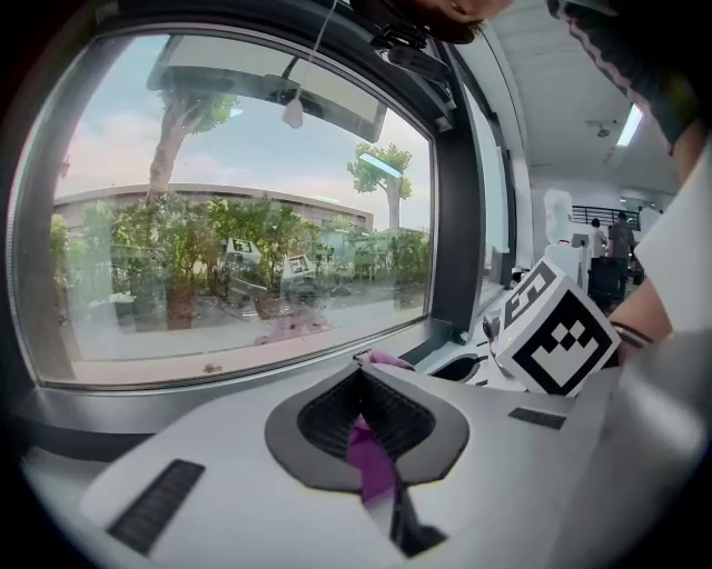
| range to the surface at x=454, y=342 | 0.41 metres |
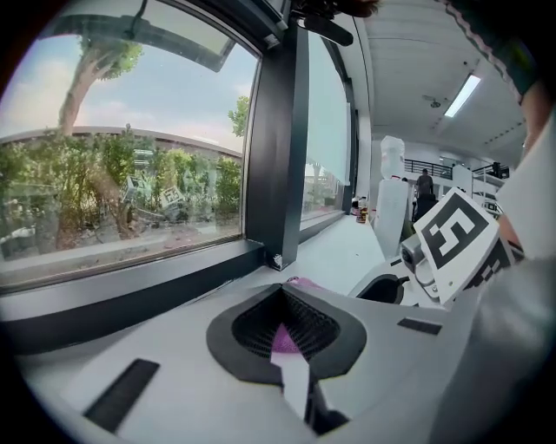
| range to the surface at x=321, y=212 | 0.89 metres |
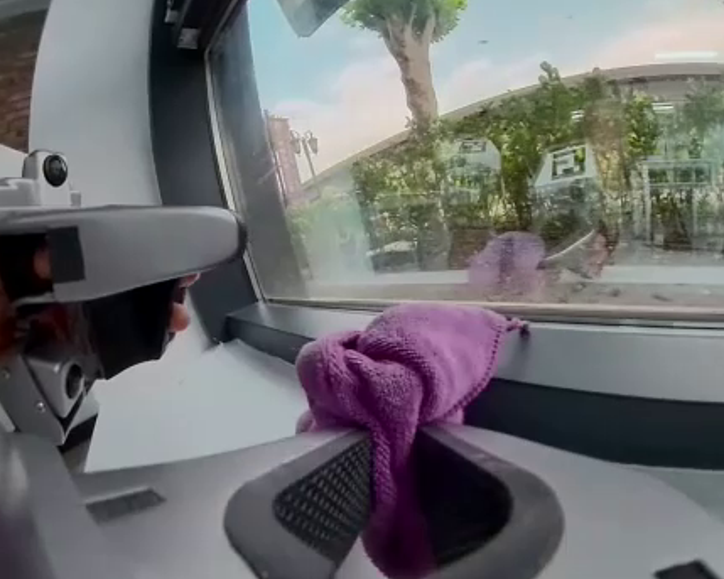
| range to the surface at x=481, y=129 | 0.17 metres |
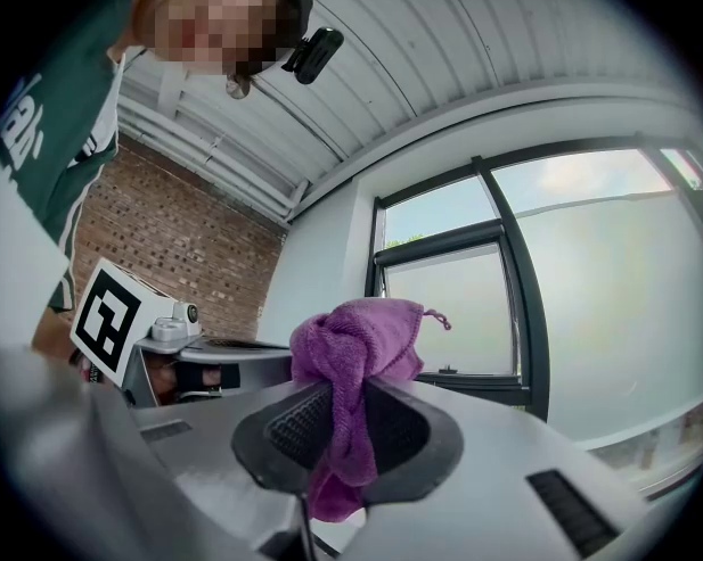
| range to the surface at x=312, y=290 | 1.13 metres |
